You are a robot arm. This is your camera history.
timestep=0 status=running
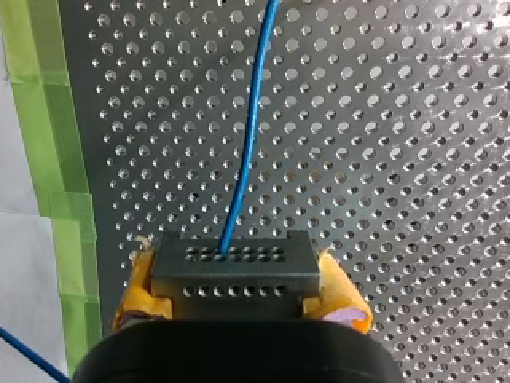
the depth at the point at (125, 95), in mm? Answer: 377
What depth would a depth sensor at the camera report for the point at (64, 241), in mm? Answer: 433
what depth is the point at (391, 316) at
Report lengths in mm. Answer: 430
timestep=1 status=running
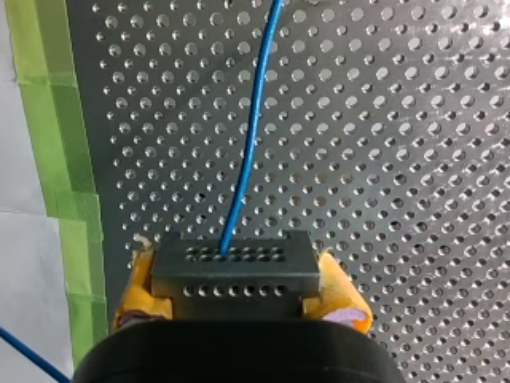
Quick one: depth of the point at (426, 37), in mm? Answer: 344
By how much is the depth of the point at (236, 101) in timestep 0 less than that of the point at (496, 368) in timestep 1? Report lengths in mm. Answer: 68
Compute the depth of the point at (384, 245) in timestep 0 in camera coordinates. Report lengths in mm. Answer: 404
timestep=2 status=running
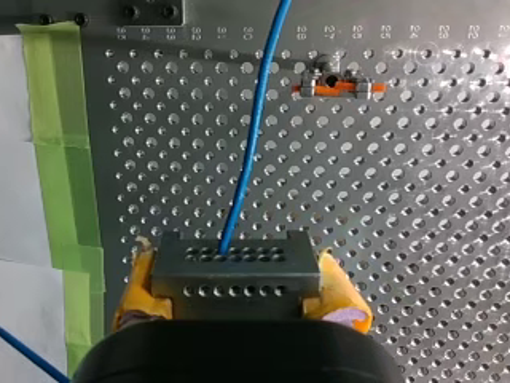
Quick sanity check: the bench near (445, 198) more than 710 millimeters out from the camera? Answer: No.
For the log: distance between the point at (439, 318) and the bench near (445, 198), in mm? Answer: 107
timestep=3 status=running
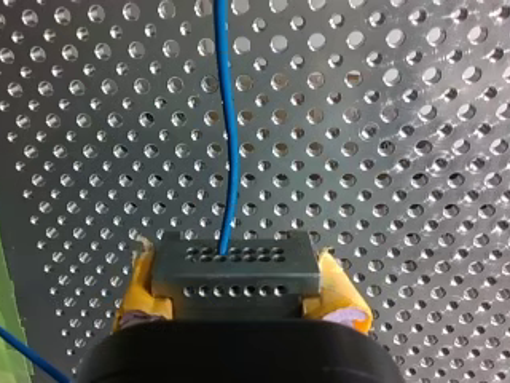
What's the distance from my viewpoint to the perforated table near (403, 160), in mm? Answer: 289
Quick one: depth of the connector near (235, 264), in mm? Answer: 122
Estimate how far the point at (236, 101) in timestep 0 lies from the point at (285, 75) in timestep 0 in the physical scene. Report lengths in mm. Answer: 42
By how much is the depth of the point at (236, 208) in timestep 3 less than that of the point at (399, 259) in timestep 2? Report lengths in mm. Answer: 101
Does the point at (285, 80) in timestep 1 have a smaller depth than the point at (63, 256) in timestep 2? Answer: Yes.
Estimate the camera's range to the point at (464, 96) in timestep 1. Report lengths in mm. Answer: 356
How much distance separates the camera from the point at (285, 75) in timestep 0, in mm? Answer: 361
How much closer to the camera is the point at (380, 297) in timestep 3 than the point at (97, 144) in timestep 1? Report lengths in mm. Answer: 70
